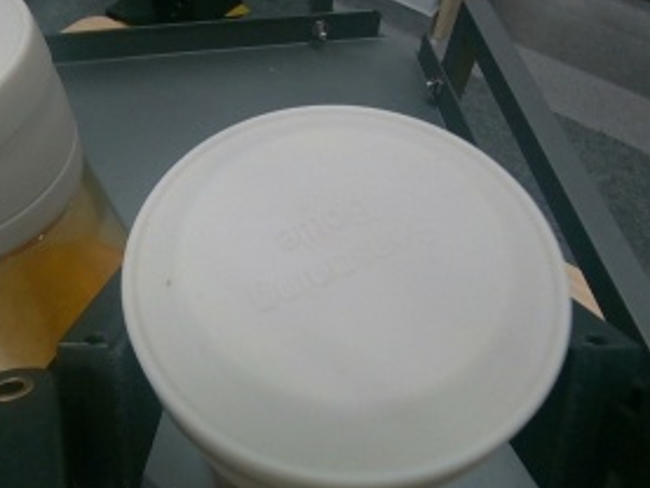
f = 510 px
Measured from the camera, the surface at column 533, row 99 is 8 inches away.
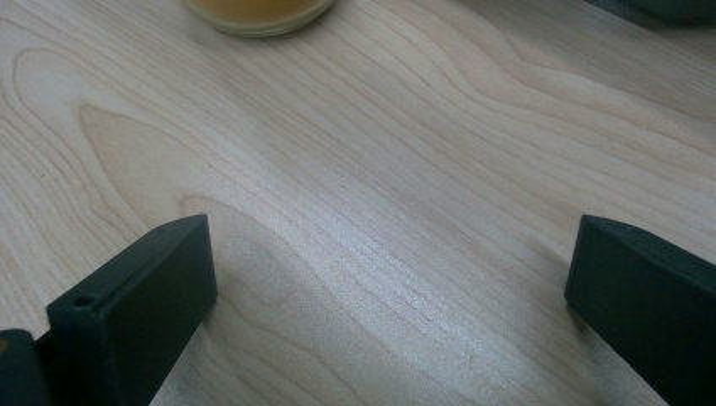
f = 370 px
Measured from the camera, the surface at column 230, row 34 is 6 inches away.
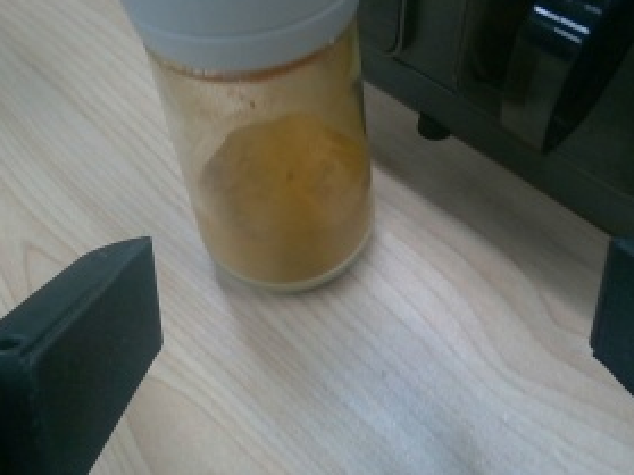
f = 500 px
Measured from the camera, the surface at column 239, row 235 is 6 inches away.
